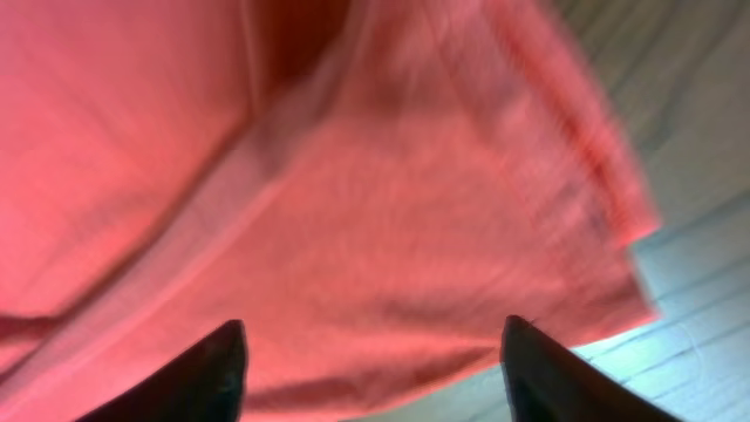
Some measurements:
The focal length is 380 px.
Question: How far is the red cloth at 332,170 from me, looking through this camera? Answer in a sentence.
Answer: In camera coordinates, the red cloth at 332,170 has a depth of 16.1 cm.

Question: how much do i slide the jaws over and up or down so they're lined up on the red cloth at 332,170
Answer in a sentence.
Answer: Aiming the tool tip at the red cloth at 332,170 without moving forward requires 1.7 cm left and 1.9 cm up.

